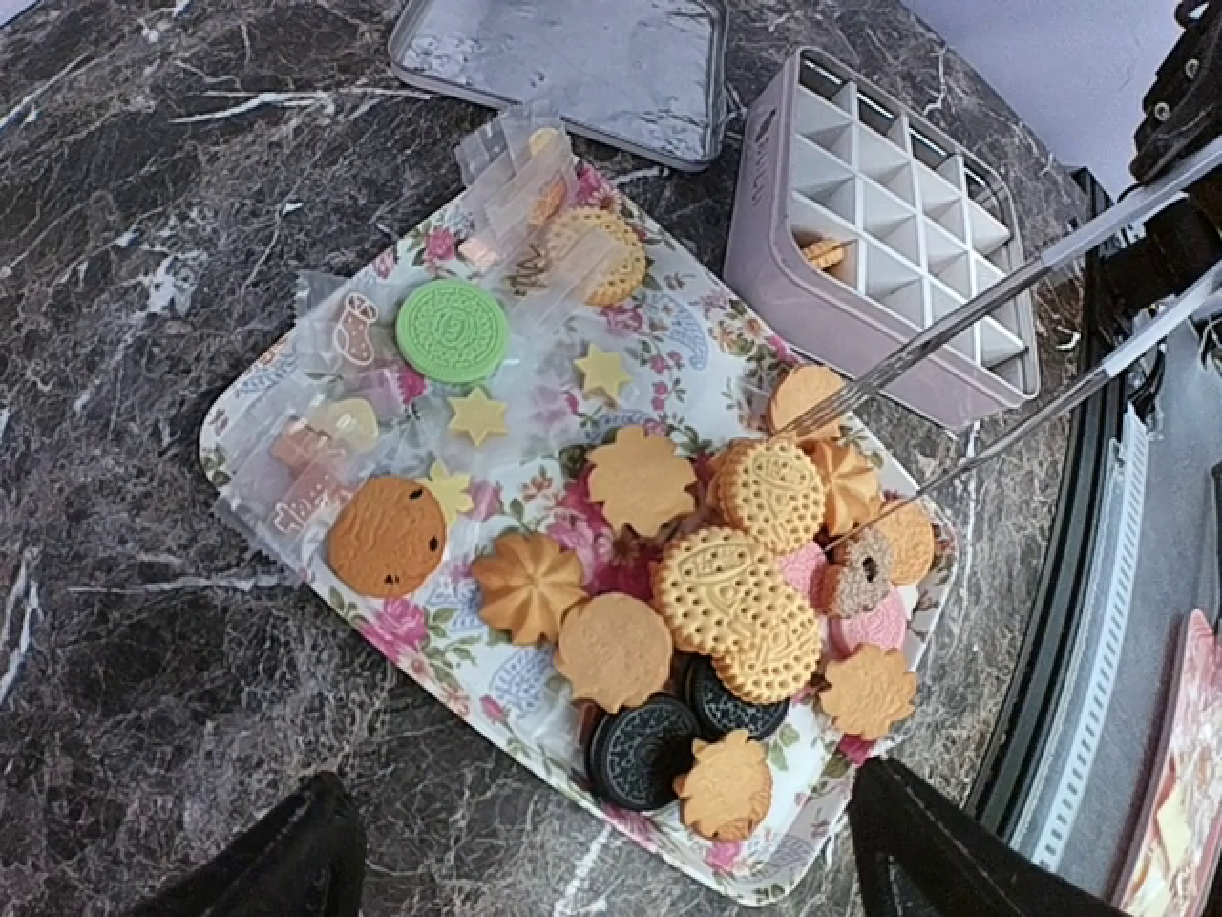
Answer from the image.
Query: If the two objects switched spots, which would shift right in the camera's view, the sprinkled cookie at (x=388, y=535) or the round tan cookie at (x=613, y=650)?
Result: the sprinkled cookie
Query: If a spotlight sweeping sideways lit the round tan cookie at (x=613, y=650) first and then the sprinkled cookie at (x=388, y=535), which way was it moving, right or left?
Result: left
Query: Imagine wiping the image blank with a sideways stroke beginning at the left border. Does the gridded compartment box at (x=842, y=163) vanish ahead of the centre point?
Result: no
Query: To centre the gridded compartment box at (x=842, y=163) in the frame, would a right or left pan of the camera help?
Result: right
